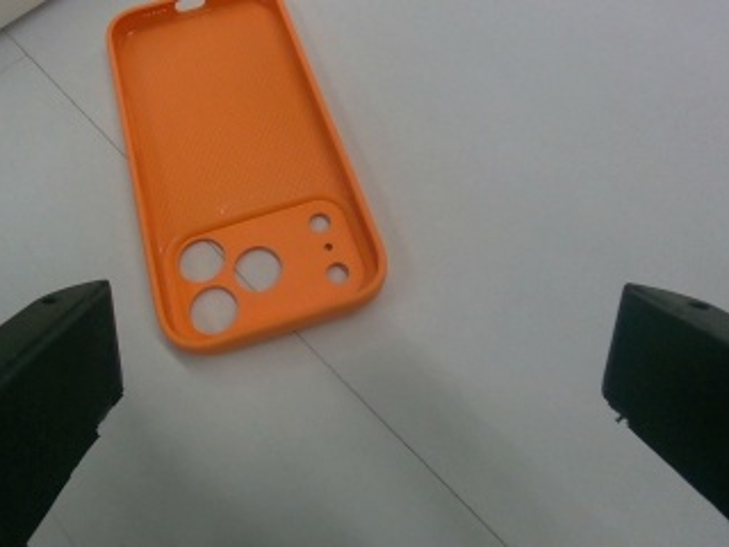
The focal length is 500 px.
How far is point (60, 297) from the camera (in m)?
0.083
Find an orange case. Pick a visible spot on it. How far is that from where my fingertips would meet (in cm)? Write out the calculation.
Where the fingertips would meet: at (352, 311), depth ≈ 11.2 cm
Orange case: at (242, 172), depth ≈ 18.6 cm
Ahead = object depth - fingertip depth = 18.6 - 11.2 = 7.4 cm
Right of the fingertips ≈ -3.5 cm
Down from the fingertips ≈ -4.7 cm
Total distance = sqrt(ahead^2 + right^2 + down^2) = sqrt(7.4^2 + (-3.5)^2 + (-4.7)^2) = 9.4 cm
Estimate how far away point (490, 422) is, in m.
0.152
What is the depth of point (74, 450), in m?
0.076
